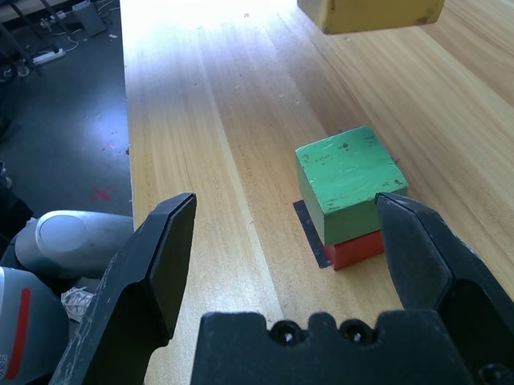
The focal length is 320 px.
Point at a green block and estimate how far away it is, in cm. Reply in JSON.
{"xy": [343, 168], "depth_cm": 15.3}
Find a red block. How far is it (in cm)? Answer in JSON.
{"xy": [343, 254], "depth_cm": 18.6}
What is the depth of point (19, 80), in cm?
209.1
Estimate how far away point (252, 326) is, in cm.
6.2
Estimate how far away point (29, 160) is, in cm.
160.3
